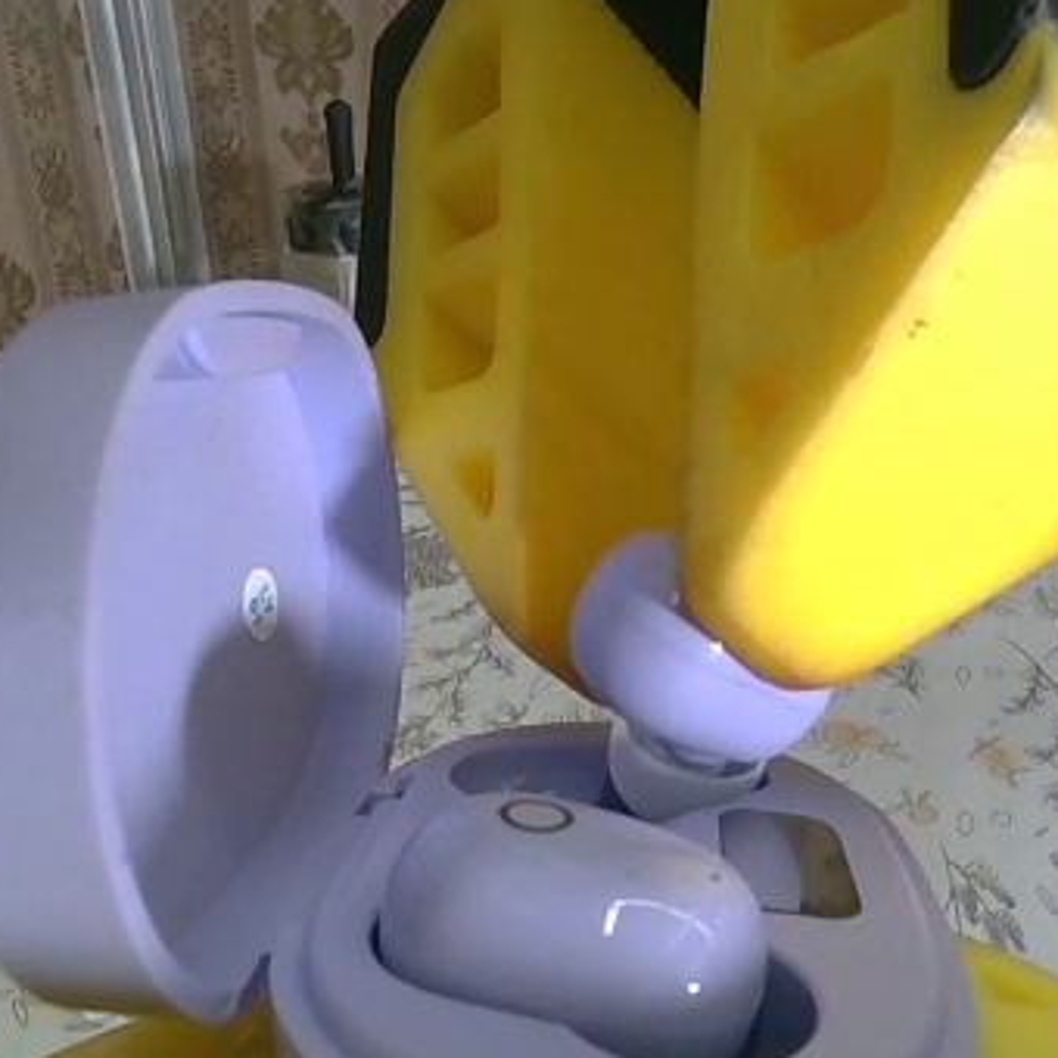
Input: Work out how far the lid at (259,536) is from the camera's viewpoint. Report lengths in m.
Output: 0.081
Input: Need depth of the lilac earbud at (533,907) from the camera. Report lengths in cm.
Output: 6.0
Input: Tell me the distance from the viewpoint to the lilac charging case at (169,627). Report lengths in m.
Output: 0.068
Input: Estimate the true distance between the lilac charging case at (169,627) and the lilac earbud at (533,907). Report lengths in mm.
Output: 26
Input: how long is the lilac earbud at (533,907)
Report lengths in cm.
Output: 2.0
